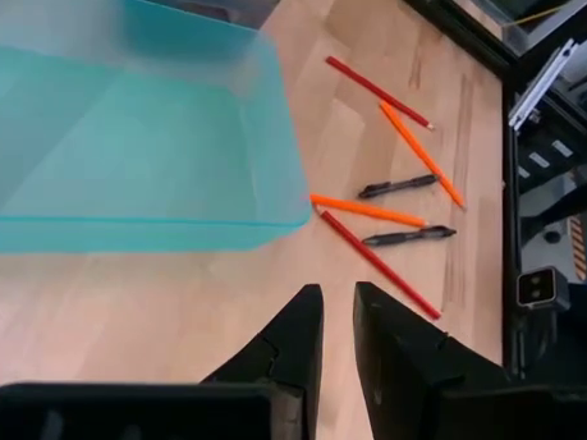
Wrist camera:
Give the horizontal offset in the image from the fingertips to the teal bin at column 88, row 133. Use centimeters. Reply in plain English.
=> Approximately 17.1 centimeters left.
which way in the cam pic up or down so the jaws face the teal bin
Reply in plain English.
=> Shift up, then it points at the teal bin.
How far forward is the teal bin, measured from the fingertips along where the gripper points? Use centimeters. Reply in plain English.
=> 23.1 centimeters along the approach axis.
